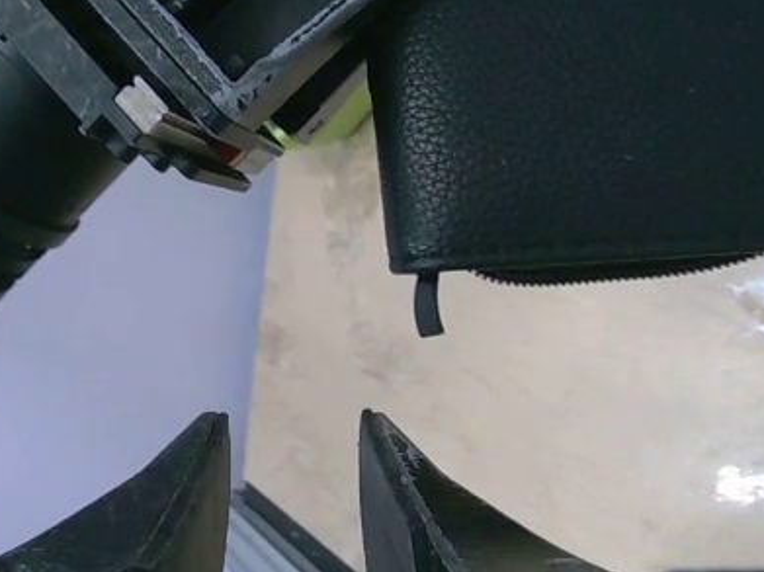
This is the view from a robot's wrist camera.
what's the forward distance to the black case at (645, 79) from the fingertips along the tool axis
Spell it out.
five centimetres
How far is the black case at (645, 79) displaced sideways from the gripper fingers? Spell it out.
right seven centimetres
